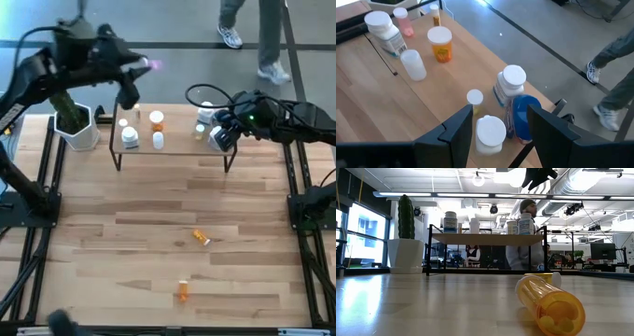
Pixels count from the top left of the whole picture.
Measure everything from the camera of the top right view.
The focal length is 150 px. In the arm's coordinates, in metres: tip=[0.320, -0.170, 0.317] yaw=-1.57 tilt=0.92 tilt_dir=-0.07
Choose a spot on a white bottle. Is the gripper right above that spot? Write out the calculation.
White bottle: pixel (489, 135)
Going straight down, the gripper lands at: (488, 138)
Offset right in the picture ≈ 0.002 m
Offset up in the picture ≈ 0.004 m
Picture right, in the arm's axes = (cos(yaw), sin(yaw)) = (cos(-1.57), sin(-1.57)) = (0.001, -1.000)
Picture up, in the arm's axes = (-sin(yaw), cos(yaw)) = (1.000, 0.001)
Move = offset right × picture right + offset up × picture up = 0.002 × (0.001, -1.000) + 0.004 × (1.000, 0.001) = (0.004, -0.002) m
Target = tip + move = (0.320, -0.170) + (0.004, -0.002) = (0.324, -0.172) m
Length of the move = √(0.004² + (-0.002)²) = 0.004 m
Lined up (within 0.02 m)? 0.004 < 0.02, so yes
